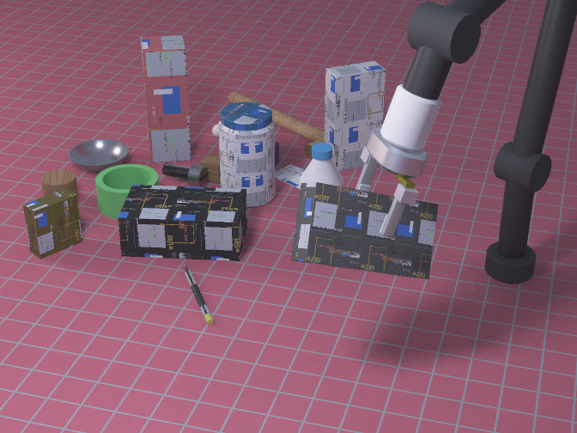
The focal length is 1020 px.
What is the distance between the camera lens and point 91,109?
1.96m

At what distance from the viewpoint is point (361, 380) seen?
1.26m

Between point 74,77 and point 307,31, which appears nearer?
point 74,77

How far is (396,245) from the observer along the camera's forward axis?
3.851ft

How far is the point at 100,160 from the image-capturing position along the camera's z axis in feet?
5.81

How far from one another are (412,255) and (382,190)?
514 millimetres

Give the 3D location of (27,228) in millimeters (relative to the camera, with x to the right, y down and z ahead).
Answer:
(-378, 18, 1499)

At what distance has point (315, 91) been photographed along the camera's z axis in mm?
2046

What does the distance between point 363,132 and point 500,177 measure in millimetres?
379

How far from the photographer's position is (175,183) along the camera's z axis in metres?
1.71

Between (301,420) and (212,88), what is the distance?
100.6 centimetres

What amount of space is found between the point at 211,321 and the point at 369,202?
12.62 inches

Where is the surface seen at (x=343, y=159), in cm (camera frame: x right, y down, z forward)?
(9.3, -9.7, 173.8)

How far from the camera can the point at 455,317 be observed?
1.38 meters

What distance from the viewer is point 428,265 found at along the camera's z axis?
119.2 cm

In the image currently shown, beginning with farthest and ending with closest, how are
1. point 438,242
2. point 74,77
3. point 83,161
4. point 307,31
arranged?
1. point 307,31
2. point 74,77
3. point 83,161
4. point 438,242

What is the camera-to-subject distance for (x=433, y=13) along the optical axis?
1.07 metres

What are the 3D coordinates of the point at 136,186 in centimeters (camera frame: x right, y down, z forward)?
(-23.0, -4.6, 155.8)

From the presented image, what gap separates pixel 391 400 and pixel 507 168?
365 millimetres

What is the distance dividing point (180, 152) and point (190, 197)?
0.26 m

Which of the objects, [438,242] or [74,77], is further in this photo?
[74,77]

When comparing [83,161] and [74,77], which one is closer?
[83,161]

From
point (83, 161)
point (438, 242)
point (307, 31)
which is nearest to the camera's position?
point (438, 242)
